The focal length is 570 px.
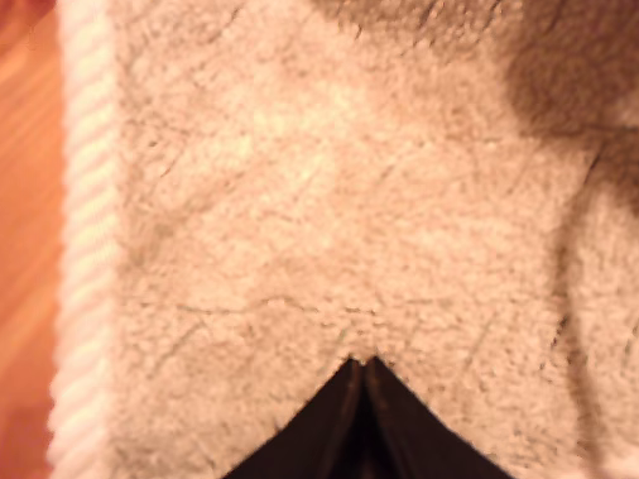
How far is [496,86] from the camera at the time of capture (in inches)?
6.00

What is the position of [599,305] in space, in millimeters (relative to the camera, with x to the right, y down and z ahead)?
(69, 16, 137)

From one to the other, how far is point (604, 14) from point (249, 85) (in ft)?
0.326

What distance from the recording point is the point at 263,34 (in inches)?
6.22

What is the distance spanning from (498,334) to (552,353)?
14 mm

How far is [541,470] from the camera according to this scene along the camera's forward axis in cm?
12.7

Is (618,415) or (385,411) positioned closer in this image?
(385,411)

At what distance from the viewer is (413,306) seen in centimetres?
13.7

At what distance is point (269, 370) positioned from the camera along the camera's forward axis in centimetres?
13.2

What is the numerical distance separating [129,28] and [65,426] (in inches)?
4.01

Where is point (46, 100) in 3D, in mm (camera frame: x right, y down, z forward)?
(-70, -35, 152)

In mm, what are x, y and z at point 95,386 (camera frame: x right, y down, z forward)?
(-49, 32, 126)

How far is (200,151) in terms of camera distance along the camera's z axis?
148 mm

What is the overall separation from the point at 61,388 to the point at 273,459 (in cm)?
6.3

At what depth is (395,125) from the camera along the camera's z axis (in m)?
0.151

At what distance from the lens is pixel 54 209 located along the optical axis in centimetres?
14.2

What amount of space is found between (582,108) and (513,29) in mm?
28

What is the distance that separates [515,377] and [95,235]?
0.105m

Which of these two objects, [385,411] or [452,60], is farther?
[452,60]

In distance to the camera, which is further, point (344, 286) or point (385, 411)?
point (344, 286)

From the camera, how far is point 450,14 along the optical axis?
158 mm
